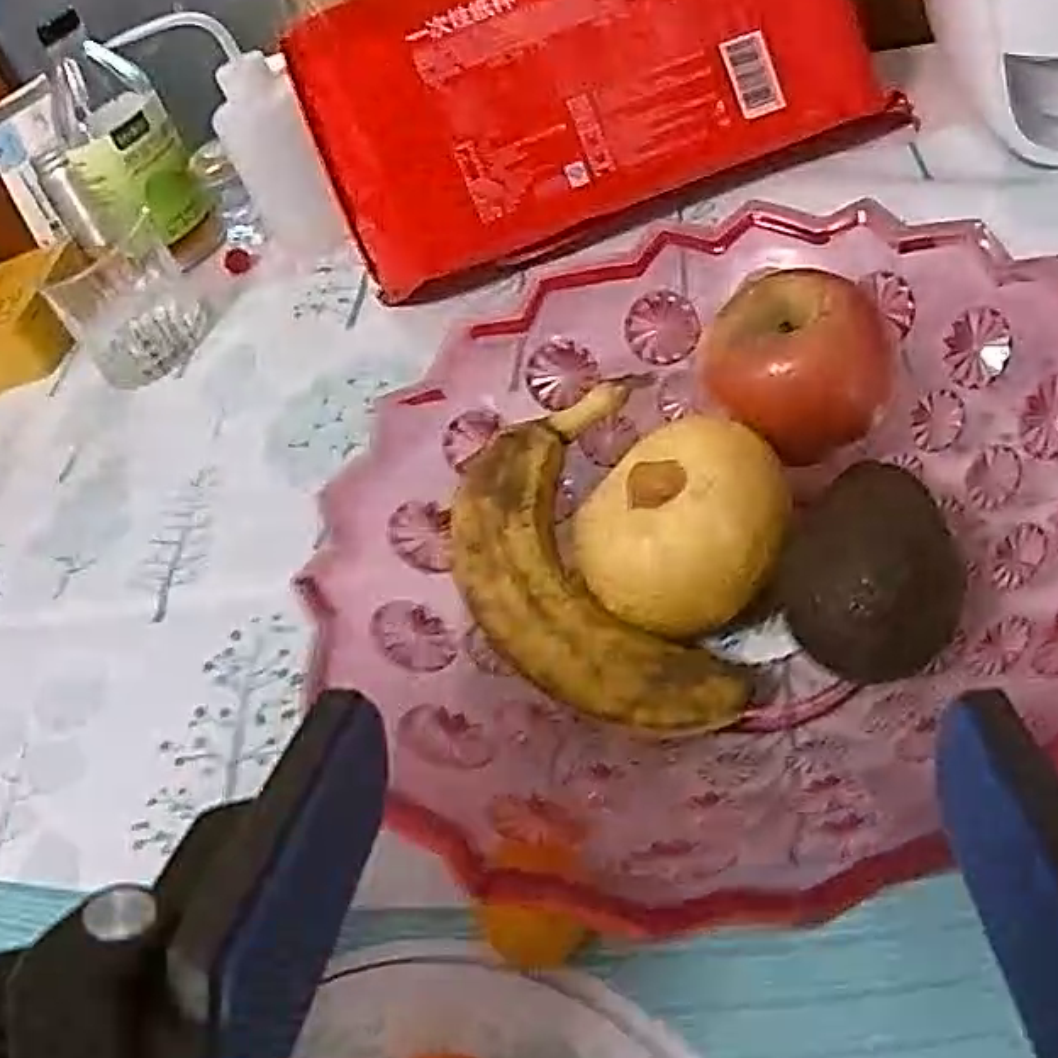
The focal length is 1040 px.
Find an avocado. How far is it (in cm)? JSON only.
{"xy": [868, 585], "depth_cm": 28.2}
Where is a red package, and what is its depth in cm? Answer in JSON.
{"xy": [604, 58], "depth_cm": 48.1}
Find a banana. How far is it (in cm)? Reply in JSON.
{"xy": [529, 601], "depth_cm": 31.5}
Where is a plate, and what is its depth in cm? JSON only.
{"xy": [1028, 417], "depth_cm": 33.1}
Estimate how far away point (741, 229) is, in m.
0.396
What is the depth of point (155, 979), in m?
0.067
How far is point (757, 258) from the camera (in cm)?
39.7
